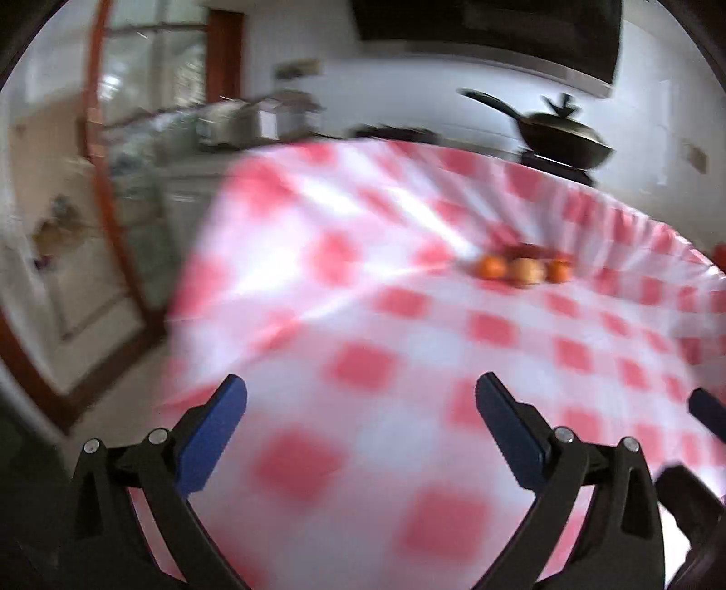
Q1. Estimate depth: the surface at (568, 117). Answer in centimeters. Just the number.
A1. 41.3

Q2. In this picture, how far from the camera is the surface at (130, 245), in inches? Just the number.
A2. 37.9

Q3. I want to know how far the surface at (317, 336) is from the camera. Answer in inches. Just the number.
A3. 11.2

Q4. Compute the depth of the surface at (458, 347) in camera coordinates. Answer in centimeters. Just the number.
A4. 27.7

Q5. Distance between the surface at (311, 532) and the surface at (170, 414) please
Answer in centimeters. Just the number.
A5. 15.4

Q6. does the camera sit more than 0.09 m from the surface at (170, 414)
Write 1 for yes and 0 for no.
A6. 1

